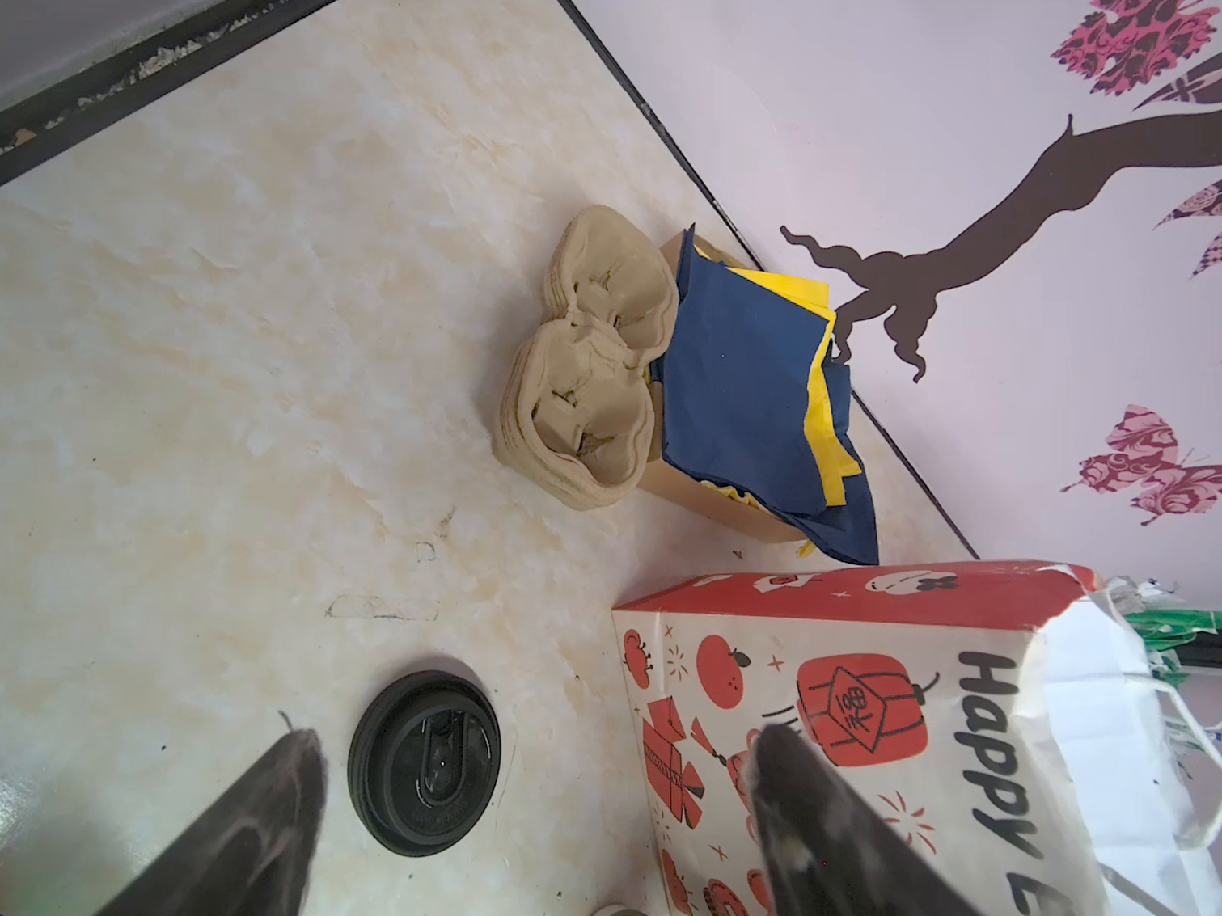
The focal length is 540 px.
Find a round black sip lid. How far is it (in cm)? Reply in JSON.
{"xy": [429, 741], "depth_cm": 30.4}
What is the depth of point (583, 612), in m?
0.407
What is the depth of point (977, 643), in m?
0.213
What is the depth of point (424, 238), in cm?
39.9
